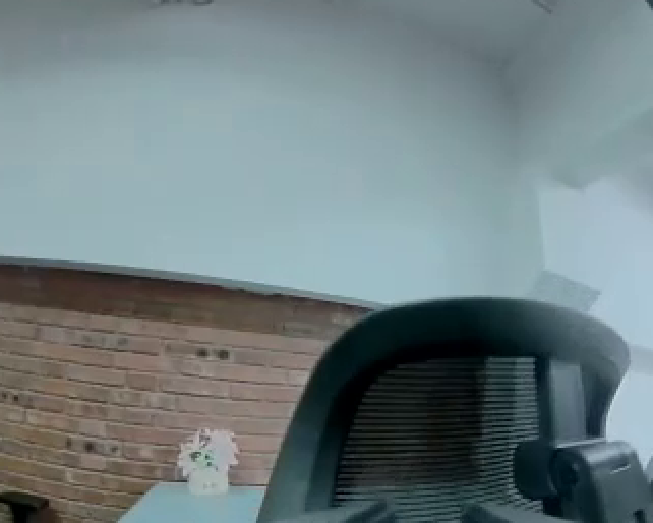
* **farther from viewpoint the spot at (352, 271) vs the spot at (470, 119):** spot at (470, 119)
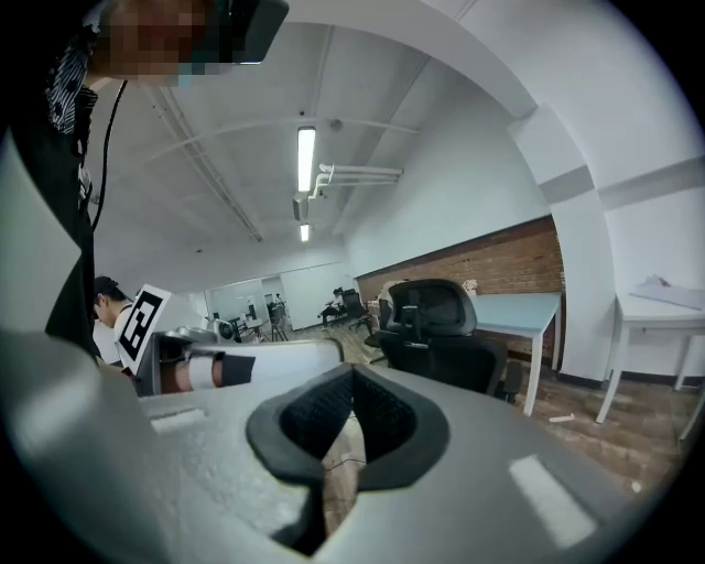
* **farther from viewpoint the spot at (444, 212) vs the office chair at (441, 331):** spot at (444, 212)
